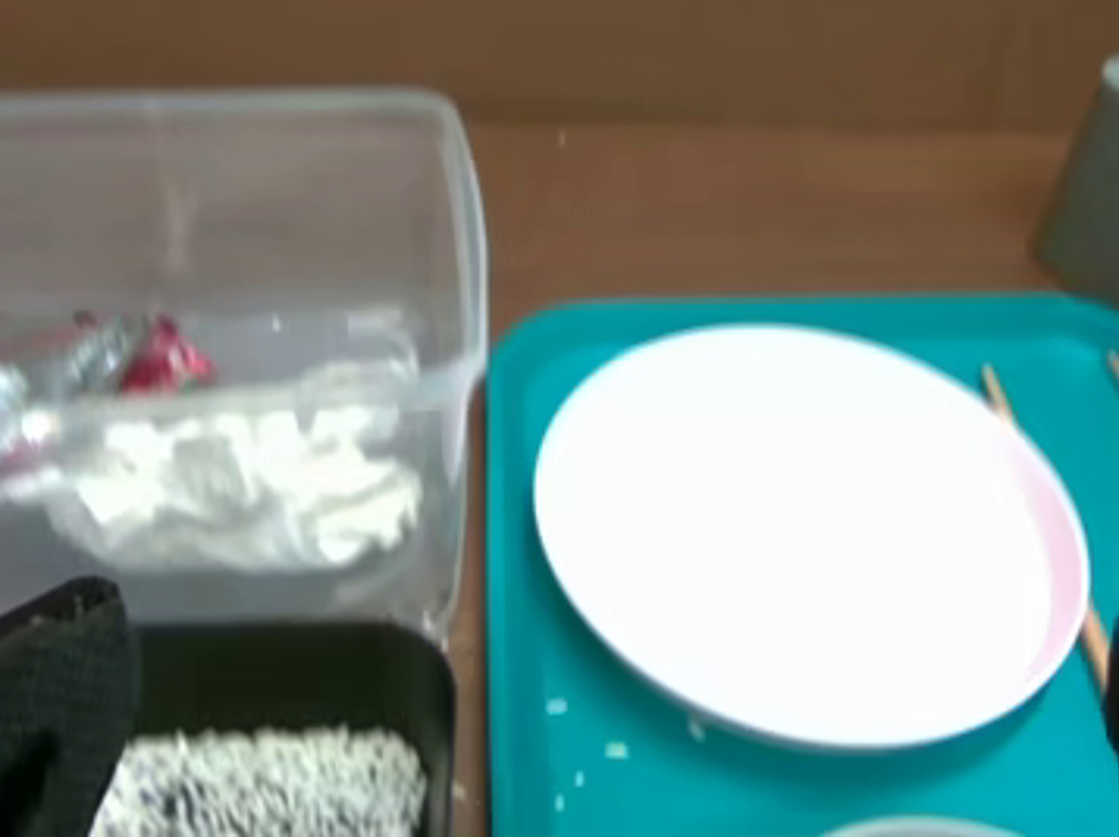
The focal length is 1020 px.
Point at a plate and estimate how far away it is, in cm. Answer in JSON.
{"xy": [807, 521], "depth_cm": 36.2}
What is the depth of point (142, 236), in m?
0.411
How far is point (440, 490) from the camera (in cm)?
30.7
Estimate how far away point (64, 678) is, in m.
0.083
